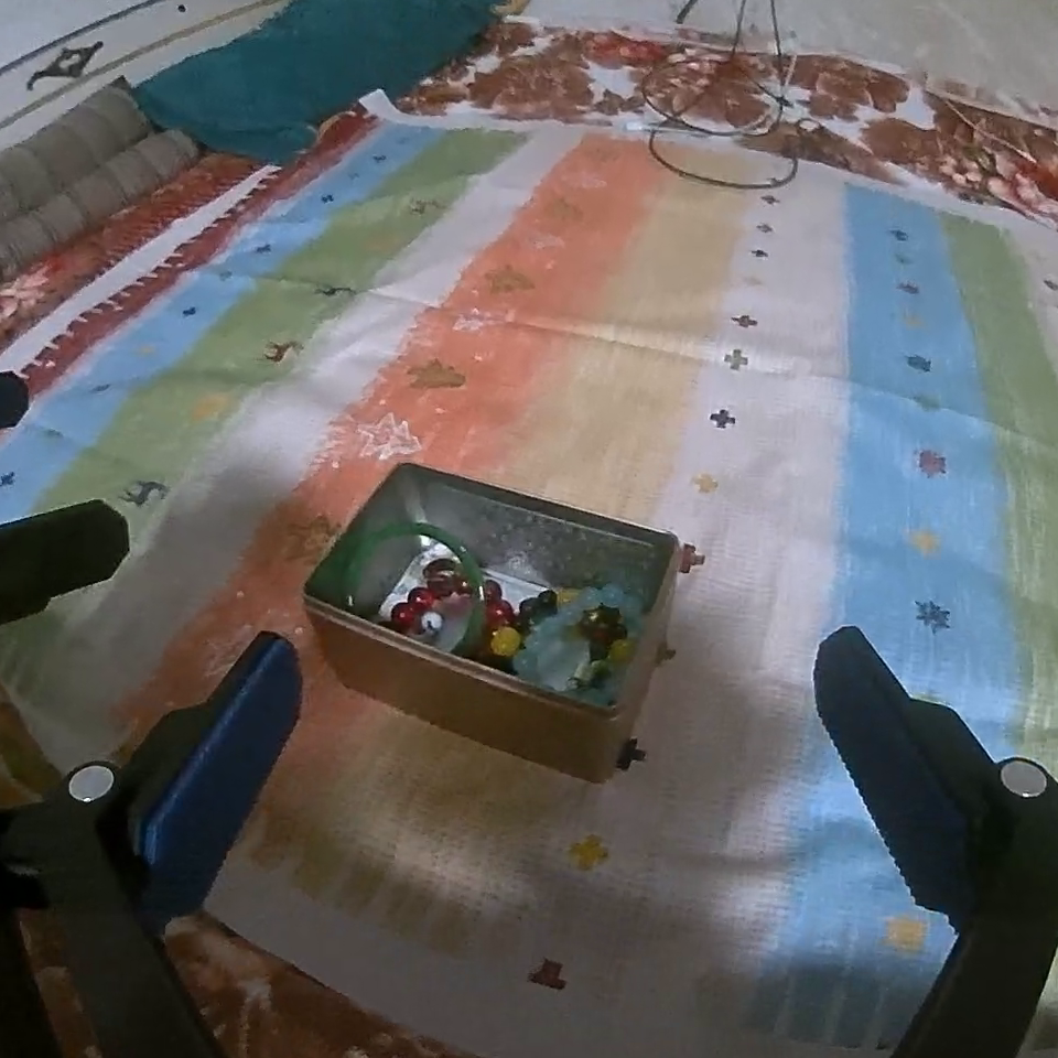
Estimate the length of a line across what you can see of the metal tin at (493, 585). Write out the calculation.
Real span ≈ 11.1 cm
Edges: (449, 731), (521, 494)
Span in the image = √((521 - 449)² + (731 - 494)²) = 248 px
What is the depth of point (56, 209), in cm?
62.5
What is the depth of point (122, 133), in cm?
72.2
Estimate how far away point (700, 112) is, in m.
0.811
